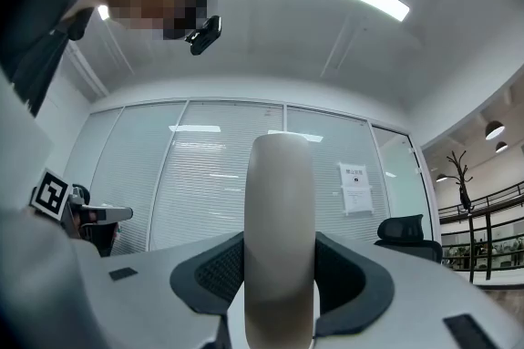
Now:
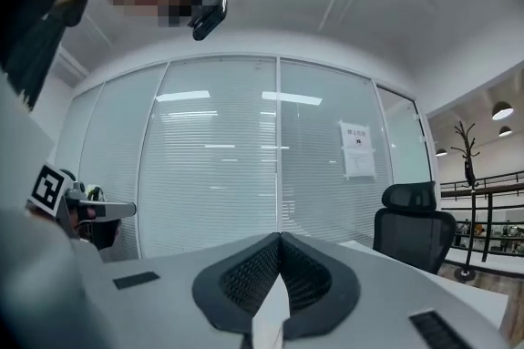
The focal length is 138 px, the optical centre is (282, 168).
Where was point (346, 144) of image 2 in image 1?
[345, 183]
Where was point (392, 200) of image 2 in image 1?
[386, 232]
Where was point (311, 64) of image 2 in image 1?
[313, 110]
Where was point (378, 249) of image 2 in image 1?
hidden
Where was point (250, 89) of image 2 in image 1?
[259, 131]
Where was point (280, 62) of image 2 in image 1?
[286, 109]
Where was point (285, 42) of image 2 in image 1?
[291, 89]
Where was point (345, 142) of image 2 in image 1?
[344, 181]
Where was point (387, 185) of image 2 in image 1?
[383, 218]
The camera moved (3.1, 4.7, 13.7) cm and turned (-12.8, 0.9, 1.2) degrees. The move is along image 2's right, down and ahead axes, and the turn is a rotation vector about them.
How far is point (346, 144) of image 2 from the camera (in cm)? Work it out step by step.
Match in image 1: (345, 183)
Lens distortion: small
Without the rotation = (345, 183) rotated by (12.8, -0.9, -1.2) degrees = (342, 151)
Parallax in y = 151 - 144 = 7 px, too small to triangulate
Estimated depth ≈ 105.0 cm
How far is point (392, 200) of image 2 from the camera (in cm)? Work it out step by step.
Match in image 1: (386, 232)
Lens distortion: too large to triangulate
Estimated depth ≈ 68.6 cm
